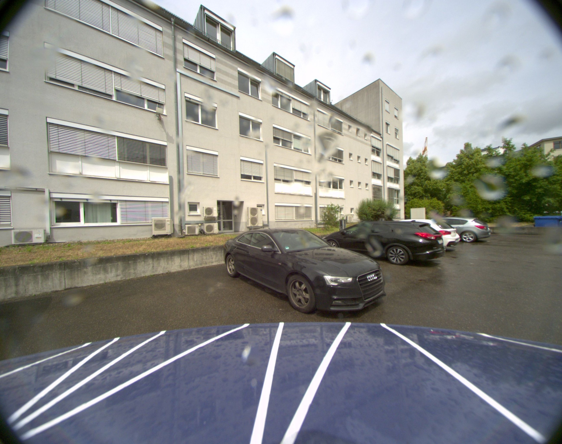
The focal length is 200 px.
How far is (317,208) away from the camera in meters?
18.2

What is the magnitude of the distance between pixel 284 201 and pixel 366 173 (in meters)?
13.6

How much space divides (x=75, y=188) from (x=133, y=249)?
4.34 meters

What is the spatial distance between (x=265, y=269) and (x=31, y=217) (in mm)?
10336

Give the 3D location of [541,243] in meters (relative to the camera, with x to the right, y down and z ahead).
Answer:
(14.25, 1.07, 10.82)

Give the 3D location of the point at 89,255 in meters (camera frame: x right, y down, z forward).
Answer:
(-6.13, 1.01, 6.26)

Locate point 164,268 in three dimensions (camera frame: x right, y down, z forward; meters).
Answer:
(-3.50, 1.31, 5.87)

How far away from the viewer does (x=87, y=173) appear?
8.90 metres

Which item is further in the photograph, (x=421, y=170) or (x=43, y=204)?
(x=421, y=170)

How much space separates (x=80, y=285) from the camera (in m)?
4.78

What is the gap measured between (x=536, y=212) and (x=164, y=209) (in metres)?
31.9

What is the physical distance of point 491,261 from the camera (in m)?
7.10

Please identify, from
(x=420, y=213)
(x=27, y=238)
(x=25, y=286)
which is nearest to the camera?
(x=25, y=286)

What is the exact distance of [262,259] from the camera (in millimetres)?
3879

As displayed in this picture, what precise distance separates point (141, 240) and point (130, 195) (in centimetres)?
231

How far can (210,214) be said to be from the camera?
460 inches

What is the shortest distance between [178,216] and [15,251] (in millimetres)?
5762

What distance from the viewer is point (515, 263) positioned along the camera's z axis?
6.87 metres

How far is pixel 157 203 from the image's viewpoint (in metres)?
10.5

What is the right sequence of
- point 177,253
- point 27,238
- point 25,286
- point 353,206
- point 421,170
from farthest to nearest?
point 421,170
point 353,206
point 27,238
point 177,253
point 25,286

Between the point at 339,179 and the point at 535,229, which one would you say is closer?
the point at 535,229

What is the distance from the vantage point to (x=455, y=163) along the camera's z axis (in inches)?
1392

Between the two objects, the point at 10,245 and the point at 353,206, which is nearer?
the point at 10,245
